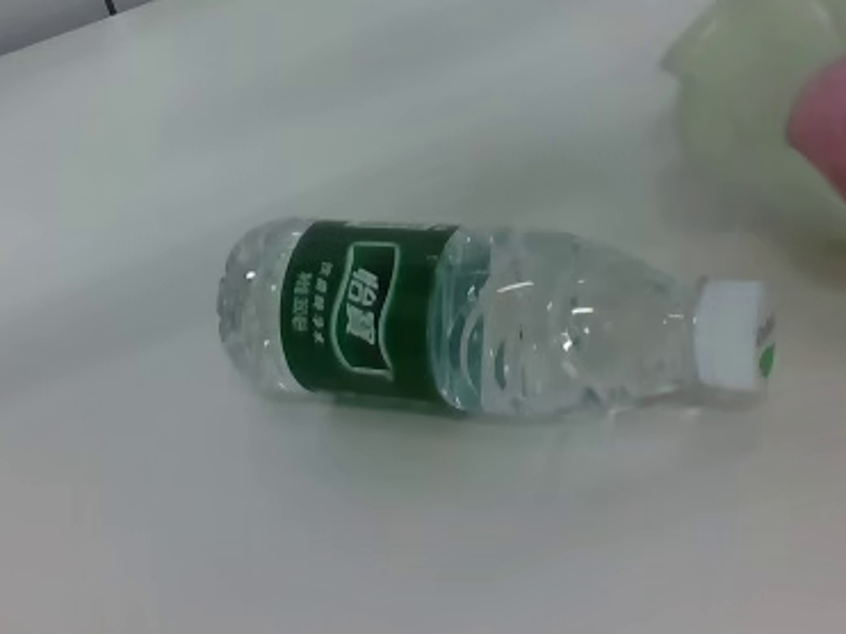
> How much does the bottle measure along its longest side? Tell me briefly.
Somewhere around 18 cm.
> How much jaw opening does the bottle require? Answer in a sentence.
It's about 6 cm across.
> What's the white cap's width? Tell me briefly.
2 cm, roughly.
